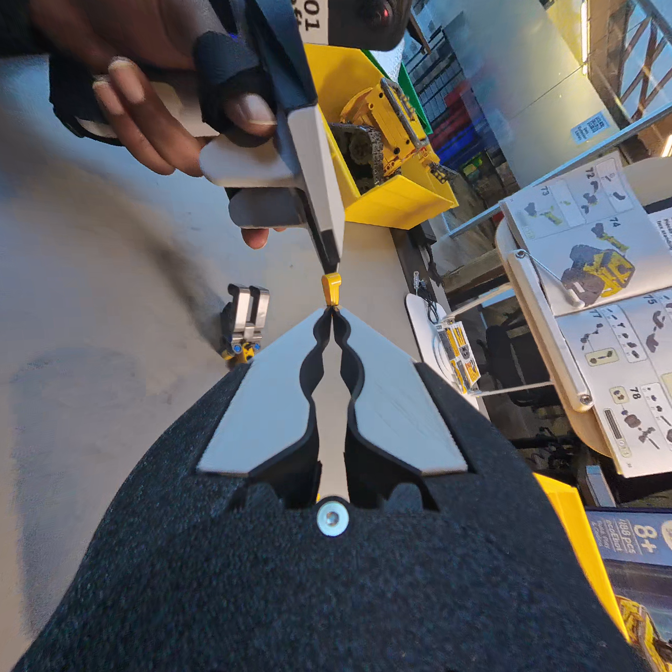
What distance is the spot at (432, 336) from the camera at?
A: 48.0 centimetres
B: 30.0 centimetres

A

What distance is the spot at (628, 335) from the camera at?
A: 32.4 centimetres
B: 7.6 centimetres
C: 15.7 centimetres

A

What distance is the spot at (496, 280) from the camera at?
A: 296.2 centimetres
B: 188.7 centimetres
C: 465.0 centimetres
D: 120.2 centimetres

B

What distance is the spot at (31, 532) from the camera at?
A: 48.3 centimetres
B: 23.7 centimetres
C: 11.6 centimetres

C

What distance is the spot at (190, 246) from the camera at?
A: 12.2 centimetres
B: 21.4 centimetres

B

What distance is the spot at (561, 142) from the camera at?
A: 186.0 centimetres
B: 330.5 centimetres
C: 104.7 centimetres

B

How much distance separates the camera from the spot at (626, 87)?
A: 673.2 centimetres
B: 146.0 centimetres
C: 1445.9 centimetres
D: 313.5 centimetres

D

